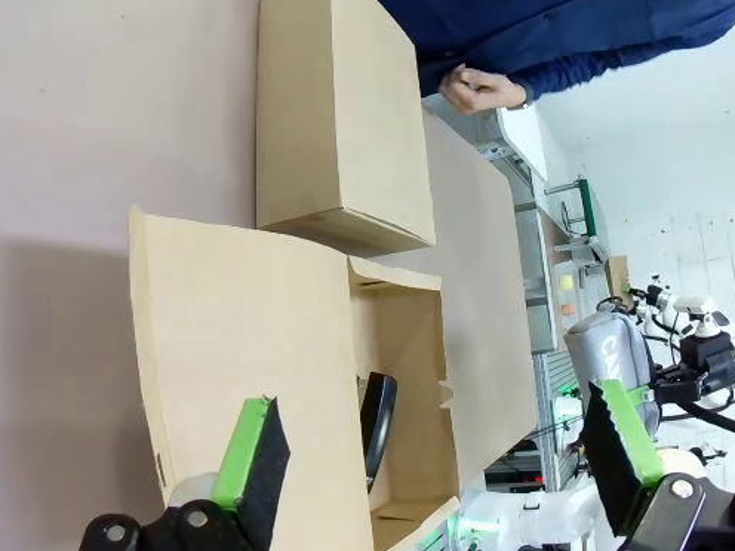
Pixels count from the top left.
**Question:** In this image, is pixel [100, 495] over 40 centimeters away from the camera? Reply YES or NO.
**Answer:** NO.

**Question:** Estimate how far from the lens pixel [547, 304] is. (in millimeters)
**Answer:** Roughly 2162 millimeters from the viewpoint.

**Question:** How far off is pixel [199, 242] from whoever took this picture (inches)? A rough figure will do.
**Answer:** Looks like 10 inches.

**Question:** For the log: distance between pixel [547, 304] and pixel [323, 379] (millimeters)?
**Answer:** The distance is about 1989 millimeters.

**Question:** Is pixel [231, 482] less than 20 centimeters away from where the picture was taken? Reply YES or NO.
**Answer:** YES.

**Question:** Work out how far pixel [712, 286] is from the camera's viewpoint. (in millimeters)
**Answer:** Somewhere near 3010 millimeters.

